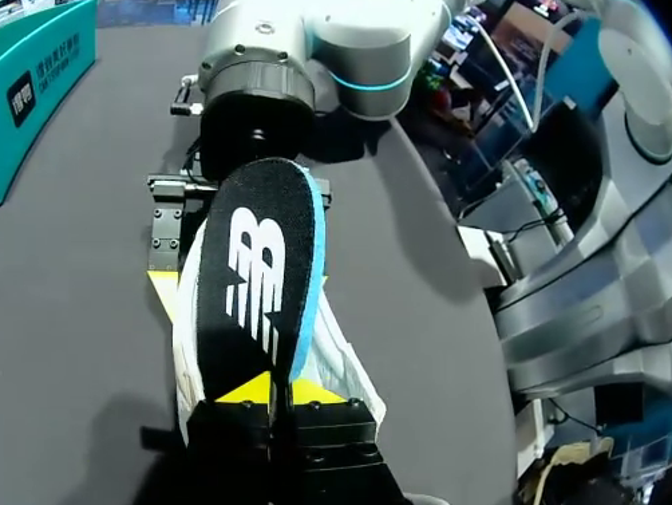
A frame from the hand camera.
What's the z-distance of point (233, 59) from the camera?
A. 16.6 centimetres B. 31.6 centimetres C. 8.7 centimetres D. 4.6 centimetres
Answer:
A
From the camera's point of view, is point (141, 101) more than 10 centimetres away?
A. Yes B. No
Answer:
A
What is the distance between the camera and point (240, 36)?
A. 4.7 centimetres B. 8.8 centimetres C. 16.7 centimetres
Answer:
C
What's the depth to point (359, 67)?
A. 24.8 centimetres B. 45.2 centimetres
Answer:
A
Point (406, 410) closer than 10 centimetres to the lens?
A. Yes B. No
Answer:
B
